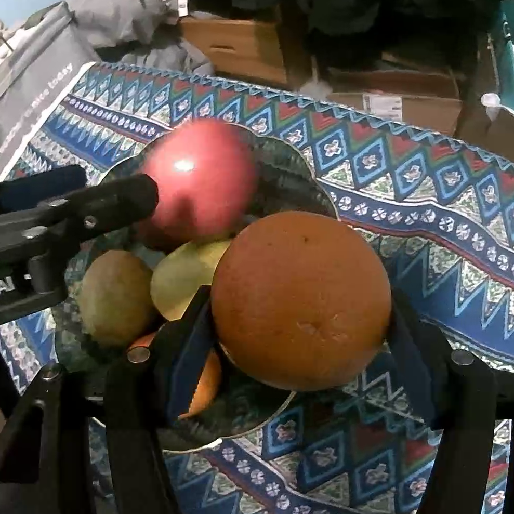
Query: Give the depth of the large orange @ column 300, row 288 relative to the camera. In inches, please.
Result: About 3 in.
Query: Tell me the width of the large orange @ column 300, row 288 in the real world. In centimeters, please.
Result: The large orange @ column 300, row 288: about 6 cm.
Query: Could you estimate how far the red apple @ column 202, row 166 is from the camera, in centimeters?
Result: Around 16 cm.
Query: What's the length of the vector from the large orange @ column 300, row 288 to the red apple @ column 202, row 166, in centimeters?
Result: Somewhere around 10 cm.
